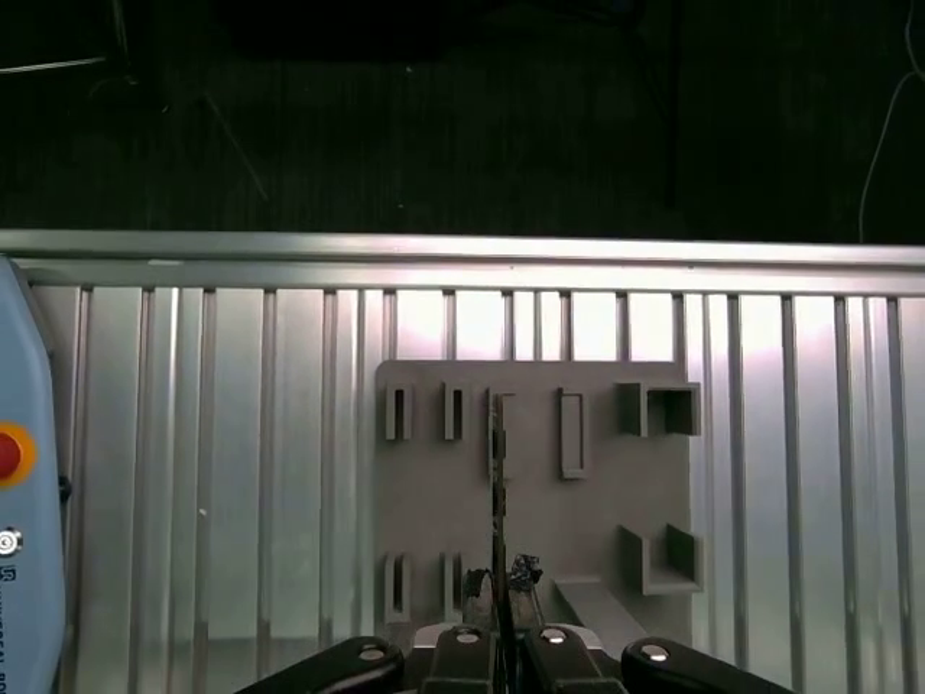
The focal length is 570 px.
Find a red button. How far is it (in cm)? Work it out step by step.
Pixel: (10, 456)
Opposite edges: (10, 437), (10, 476)
Span in the image = 476 - 437 = 39 px
True span ~ 2.2 cm
Depth = focal length * true span / span in the image = 570 * 2.2 / 39 = 32.2 cm
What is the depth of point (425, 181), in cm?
118.9
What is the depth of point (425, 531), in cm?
36.9
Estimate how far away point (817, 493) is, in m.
0.391
